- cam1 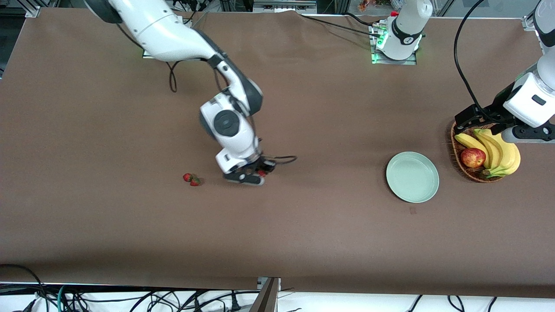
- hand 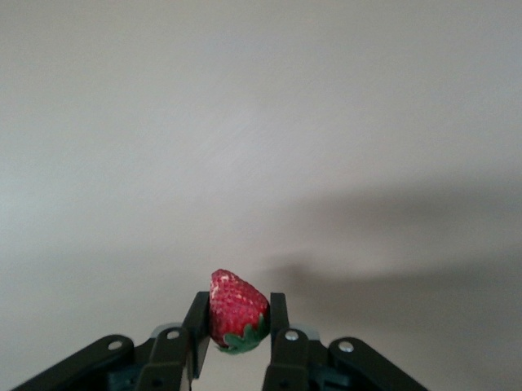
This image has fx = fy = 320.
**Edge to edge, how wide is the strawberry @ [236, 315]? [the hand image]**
2.7 cm.

